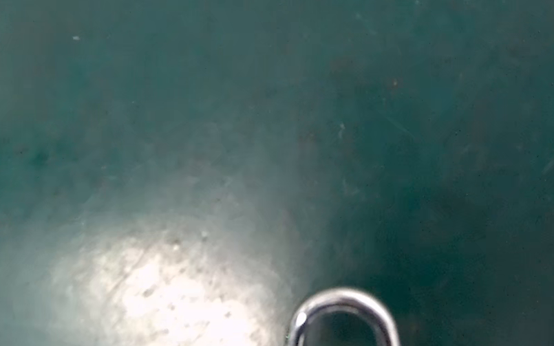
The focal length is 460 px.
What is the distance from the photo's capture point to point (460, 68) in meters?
0.102

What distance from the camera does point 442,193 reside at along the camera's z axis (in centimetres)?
10.7

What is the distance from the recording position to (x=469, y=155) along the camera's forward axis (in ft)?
0.342

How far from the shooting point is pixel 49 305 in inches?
5.11

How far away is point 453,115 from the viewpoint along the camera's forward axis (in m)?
0.104

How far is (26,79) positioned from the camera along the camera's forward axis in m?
0.123

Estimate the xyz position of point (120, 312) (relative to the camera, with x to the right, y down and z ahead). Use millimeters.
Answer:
(-38, 33, 126)

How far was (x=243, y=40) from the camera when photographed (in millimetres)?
112

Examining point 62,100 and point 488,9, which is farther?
point 62,100

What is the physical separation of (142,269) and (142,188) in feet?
0.064

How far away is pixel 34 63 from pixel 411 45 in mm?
92

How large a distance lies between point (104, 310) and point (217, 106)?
0.186 feet

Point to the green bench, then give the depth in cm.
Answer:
(89,31), 11.9 cm

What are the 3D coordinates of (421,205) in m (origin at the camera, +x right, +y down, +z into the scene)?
(0.035, 0.007, 0.108)

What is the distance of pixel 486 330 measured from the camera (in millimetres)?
109

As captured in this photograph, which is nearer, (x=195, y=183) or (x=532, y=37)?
(x=532, y=37)

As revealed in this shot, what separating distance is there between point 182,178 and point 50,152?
0.034 metres

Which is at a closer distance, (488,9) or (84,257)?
(488,9)
